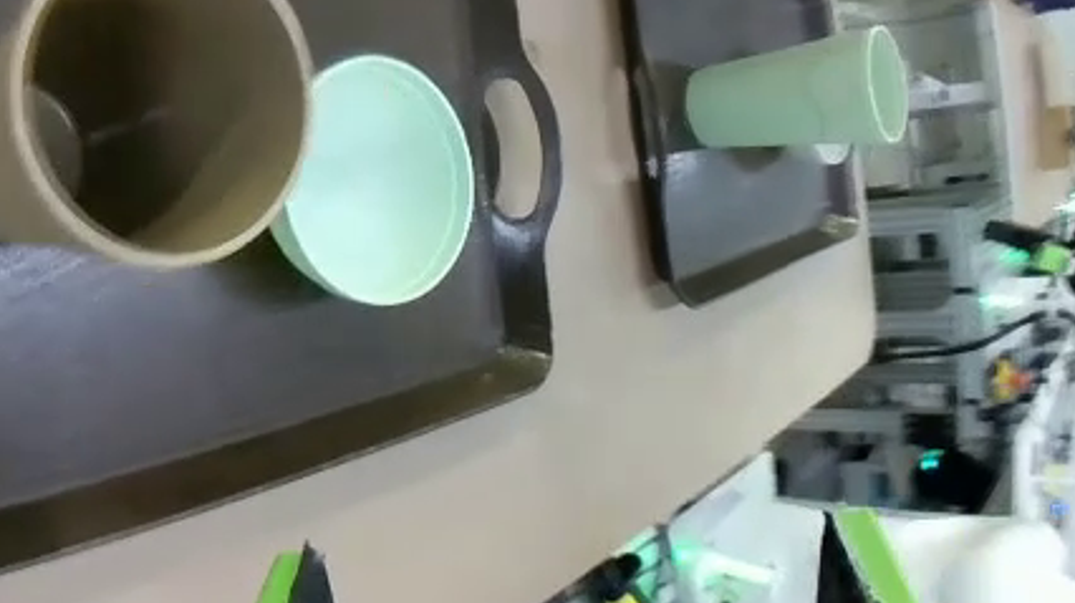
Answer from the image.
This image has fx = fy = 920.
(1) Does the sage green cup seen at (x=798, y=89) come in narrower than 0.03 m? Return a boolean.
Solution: False
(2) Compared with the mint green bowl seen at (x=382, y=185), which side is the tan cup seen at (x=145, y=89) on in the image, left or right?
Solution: Left.
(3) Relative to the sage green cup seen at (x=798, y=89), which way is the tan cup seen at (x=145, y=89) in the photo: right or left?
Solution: Left.
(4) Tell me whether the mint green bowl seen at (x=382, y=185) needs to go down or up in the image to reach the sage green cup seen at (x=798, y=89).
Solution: Up.
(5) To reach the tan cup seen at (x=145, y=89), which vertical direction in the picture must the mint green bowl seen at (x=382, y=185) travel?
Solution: Up.
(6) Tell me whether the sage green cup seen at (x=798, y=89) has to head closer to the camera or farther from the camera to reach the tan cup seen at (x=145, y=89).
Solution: Closer.
